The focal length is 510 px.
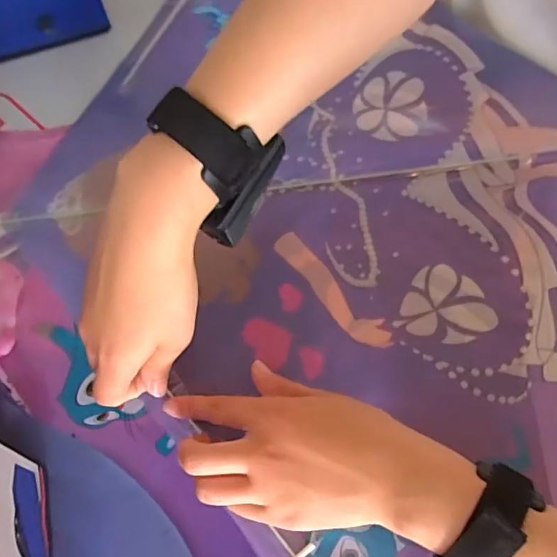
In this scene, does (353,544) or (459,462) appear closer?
(459,462)

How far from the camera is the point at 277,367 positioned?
360 millimetres

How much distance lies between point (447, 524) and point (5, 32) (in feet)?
1.72

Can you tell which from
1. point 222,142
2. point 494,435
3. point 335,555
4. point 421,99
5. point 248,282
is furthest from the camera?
point 421,99

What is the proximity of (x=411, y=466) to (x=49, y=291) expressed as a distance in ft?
0.95

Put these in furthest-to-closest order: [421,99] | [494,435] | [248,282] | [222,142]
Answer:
[421,99]
[248,282]
[494,435]
[222,142]

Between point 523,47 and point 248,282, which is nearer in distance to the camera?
point 248,282

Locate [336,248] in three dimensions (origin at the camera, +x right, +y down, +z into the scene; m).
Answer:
(0.045, -0.019, 0.402)

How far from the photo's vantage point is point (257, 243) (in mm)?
403

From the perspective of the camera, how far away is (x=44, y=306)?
38.3cm

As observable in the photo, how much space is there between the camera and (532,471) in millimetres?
326

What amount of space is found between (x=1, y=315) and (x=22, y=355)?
0.04 meters

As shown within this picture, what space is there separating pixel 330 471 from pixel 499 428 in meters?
0.14

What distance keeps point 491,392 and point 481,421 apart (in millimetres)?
22

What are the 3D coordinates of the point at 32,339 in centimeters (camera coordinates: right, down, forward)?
(-18.1, 4.7, 37.1)

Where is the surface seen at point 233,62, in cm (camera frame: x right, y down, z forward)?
(-2.2, -10.2, 26.4)

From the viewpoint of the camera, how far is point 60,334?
0.37m

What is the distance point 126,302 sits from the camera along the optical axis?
27.4 centimetres

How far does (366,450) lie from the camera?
267 mm

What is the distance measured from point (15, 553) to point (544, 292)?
38.2cm

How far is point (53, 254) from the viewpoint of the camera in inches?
15.79

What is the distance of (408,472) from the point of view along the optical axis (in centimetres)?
25.6

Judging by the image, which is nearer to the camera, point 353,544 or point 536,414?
point 353,544
